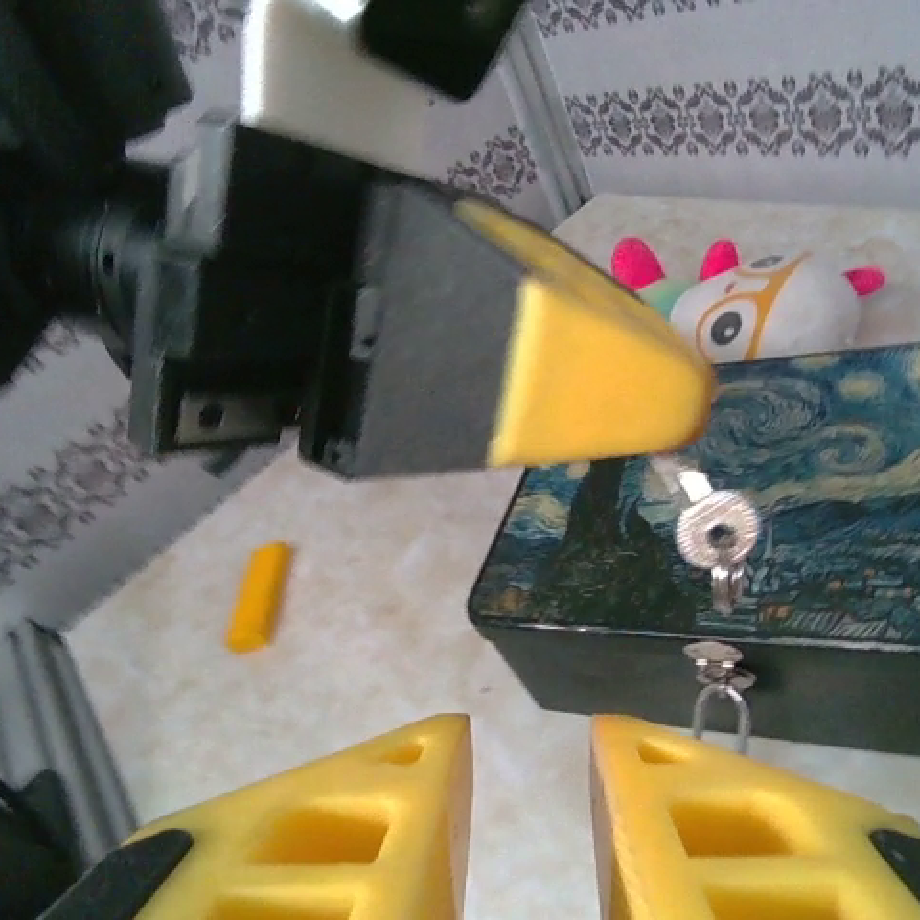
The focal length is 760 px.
The vertical component of the key at (710, 520)'s offset from the gripper axis, in the wrist image, is 0.2 centimetres up.
The depth of the key at (710, 520) is 14.2 centimetres.
With respect to the gripper tips, the lateral displacement of the key at (710, 520) is 3.4 centimetres to the right.
